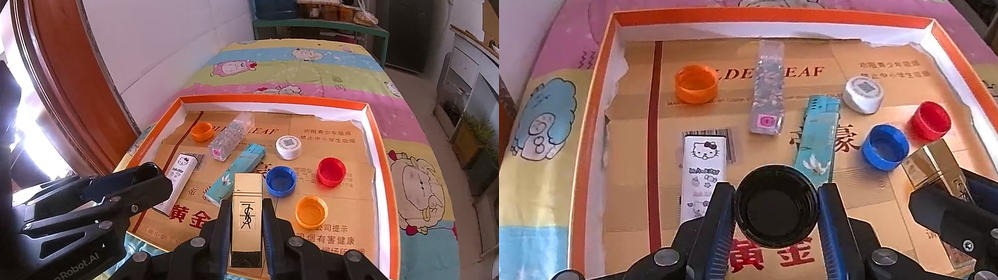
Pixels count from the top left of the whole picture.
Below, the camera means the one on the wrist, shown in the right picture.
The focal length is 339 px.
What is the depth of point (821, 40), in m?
0.301
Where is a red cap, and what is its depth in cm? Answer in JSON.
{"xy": [930, 120], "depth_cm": 24.9}
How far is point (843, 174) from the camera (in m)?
0.210
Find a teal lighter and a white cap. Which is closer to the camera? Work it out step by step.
Teal lighter: at (817, 136), depth ≈ 21.1 cm
White cap: at (863, 92), depth ≈ 24.1 cm
Compare the depths: 21.1 < 24.1
Closer: teal lighter
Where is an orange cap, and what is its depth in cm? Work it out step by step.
Pixel: (696, 84)
Edge pixels: (674, 84), (718, 84)
Size in pixels = 718 - 674 = 44 px
Actual size ≈ 3.1 cm
Distance from the camera = focal length × actual size / size in pixels = 339 × 3.1 / 44 = 23.9 cm
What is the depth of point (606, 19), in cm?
28.2
